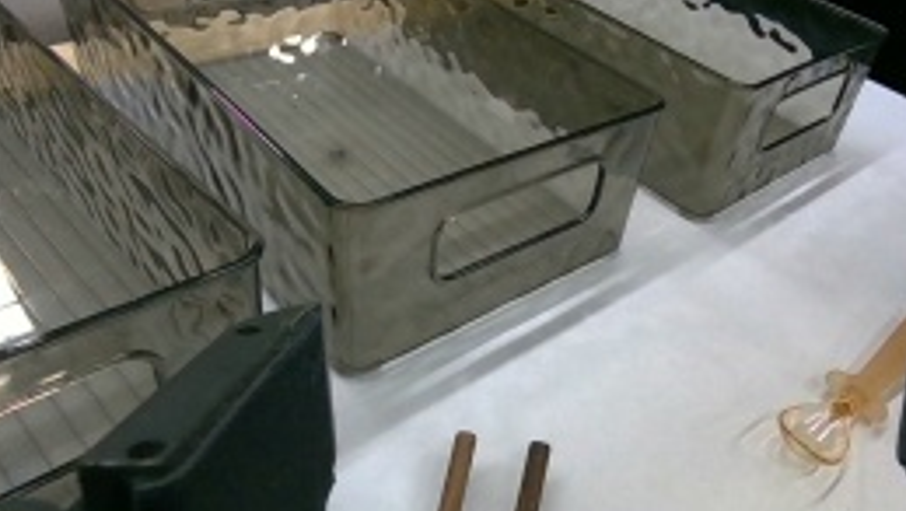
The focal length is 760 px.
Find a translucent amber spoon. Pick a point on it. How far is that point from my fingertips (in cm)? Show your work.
Where the fingertips would meet: pixel (623, 341), depth: about 11.4 cm
Translucent amber spoon: pixel (813, 421), depth: about 29.6 cm
Ahead = object depth - fingertip depth = 29.6 - 11.4 = 18.2 cm
Right of the fingertips: about 8.9 cm
Down from the fingertips: about 4.3 cm
Straight-line distance = sqrt(ahead^2 + right^2 + down^2) = sqrt(18.2^2 + 8.9^2 + 4.3^2) = 20.7 cm
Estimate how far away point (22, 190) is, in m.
0.32
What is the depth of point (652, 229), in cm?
37.6
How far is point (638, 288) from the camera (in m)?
0.34
